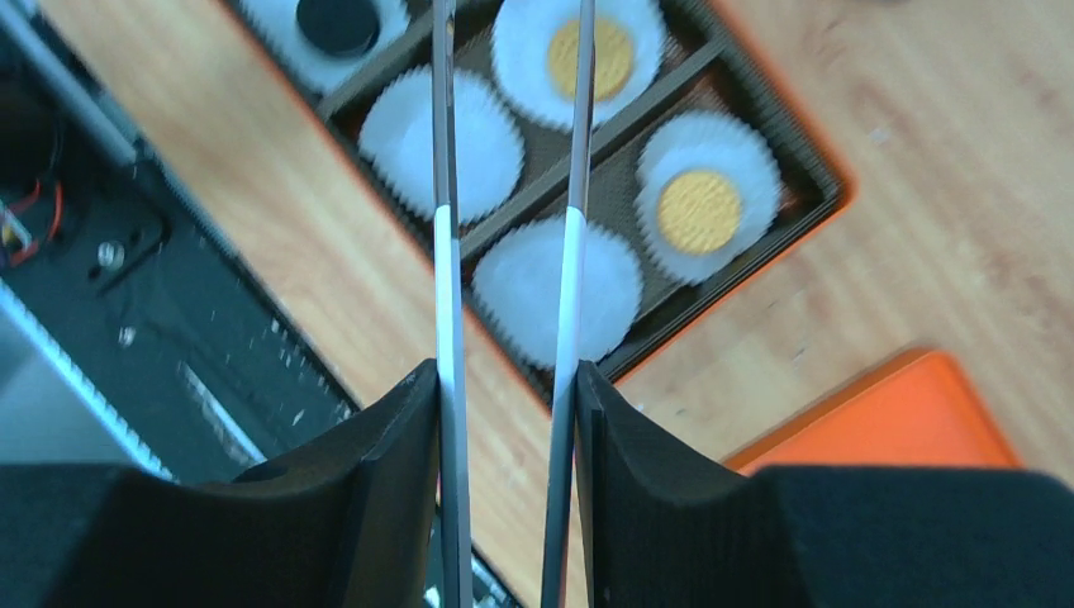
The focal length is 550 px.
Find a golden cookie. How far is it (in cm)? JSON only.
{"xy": [699, 212], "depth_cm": 31.4}
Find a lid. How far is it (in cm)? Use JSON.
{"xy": [907, 418], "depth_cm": 33.4}
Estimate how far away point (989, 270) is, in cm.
32.8
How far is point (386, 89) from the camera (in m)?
0.30
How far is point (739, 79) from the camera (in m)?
0.29
